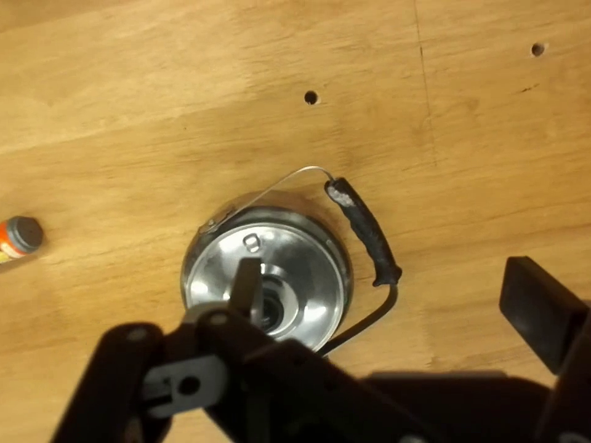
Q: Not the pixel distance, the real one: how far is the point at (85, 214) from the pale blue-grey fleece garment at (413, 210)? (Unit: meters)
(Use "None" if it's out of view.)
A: None
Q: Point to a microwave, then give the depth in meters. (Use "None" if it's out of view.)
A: None
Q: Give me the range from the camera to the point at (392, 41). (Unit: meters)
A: 0.311m
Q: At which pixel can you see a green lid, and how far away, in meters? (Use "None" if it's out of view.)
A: None
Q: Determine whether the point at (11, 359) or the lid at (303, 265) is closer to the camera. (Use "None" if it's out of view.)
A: the lid at (303, 265)
